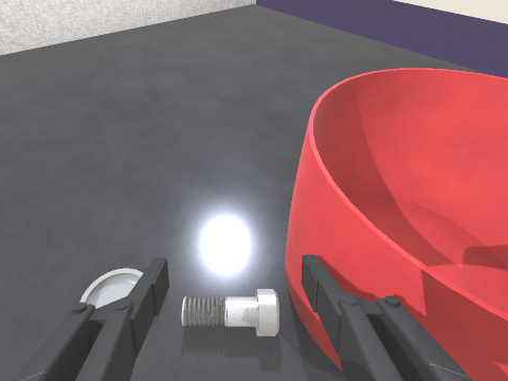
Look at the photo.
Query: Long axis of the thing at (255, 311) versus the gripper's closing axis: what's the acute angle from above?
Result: 1 deg.
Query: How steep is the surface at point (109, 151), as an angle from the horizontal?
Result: 0 deg.
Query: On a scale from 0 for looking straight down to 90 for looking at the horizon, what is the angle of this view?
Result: 44 deg.
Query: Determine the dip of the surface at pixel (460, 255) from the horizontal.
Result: 0 deg.
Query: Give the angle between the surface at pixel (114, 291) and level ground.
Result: 1 deg.
